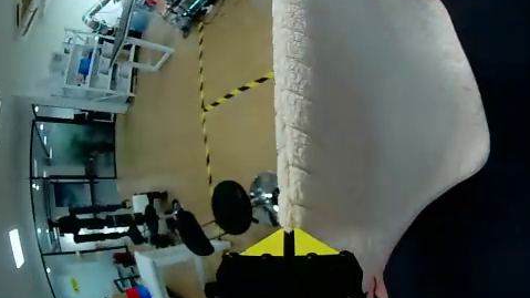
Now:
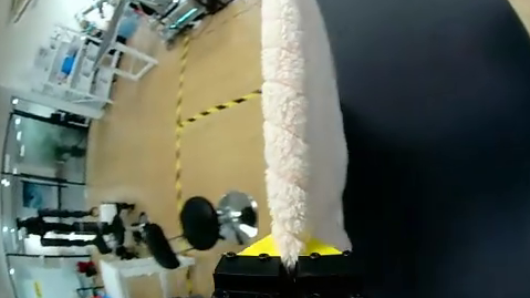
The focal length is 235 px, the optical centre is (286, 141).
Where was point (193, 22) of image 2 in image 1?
[205, 7]
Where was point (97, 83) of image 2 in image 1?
[117, 79]
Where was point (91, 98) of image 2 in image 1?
[112, 94]
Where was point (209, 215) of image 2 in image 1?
[240, 199]
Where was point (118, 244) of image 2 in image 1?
[153, 233]
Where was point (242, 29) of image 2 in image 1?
[256, 7]
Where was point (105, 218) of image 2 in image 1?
[138, 209]
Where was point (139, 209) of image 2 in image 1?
[172, 197]
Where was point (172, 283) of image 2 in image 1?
[207, 268]
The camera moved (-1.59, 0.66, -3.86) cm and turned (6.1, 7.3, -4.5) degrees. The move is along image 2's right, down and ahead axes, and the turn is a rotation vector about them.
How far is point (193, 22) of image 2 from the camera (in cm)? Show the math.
Same point in image 1: (205, 7)
Lens distortion: too large to triangulate
Depth by eye ≈ 210.2 cm
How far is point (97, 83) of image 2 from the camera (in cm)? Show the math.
Same point in image 1: (117, 79)
Lens distortion: too large to triangulate
Depth by eye ≈ 286.7 cm
